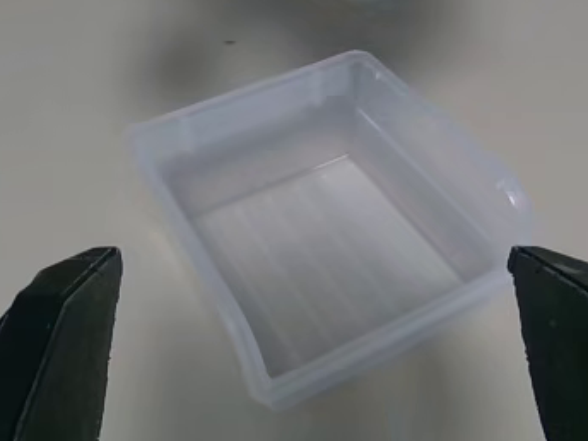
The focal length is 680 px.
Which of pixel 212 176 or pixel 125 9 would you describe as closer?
pixel 212 176

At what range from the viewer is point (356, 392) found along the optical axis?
0.191 m

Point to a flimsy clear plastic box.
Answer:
(327, 219)

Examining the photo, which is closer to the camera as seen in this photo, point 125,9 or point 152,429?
point 152,429

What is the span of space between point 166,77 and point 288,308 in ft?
0.461

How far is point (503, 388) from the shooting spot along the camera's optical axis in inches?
7.55

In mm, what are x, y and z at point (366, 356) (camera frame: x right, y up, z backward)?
(20, -39, -191)

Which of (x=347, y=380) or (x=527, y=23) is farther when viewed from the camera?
(x=527, y=23)

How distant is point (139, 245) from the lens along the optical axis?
23.0 cm

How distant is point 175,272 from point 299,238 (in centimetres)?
4.3

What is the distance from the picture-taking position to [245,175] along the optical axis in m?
0.242

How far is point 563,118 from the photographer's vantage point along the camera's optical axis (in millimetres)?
276

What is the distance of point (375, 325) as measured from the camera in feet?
0.671

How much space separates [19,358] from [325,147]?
0.184m

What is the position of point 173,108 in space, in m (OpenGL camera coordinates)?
(-0.051, 0.047, -0.284)

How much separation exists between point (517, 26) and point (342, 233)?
0.538 feet

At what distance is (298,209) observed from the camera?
23.6 centimetres

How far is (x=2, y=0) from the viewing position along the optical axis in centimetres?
35.6
